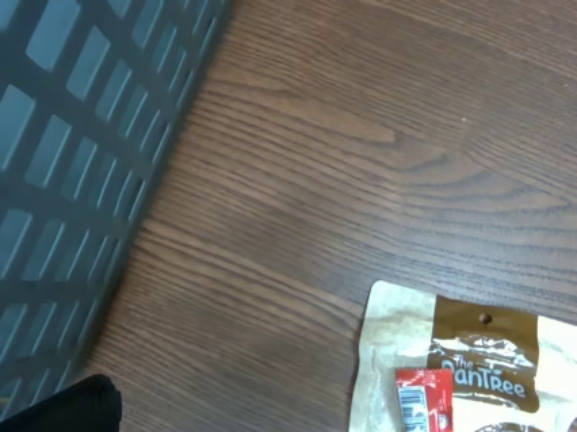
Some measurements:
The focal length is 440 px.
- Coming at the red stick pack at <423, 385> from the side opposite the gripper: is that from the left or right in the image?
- Right
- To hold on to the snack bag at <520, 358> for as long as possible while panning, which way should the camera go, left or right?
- Right
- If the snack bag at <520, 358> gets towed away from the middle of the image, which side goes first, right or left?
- Right
